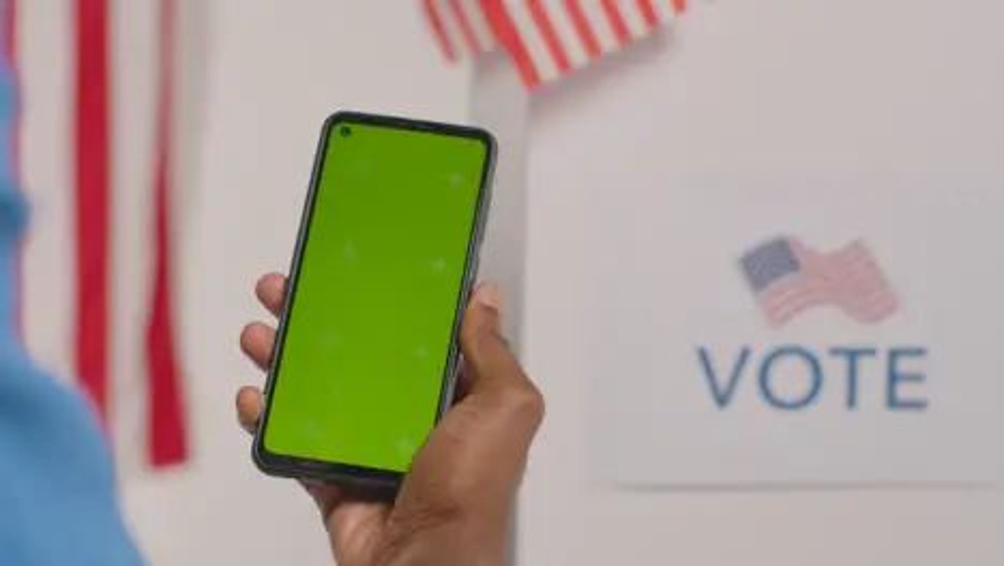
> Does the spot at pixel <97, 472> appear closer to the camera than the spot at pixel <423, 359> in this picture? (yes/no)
yes
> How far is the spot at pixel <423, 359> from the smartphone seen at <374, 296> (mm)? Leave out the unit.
36
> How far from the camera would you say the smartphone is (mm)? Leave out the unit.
925
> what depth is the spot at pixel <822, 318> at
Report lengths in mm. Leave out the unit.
1104
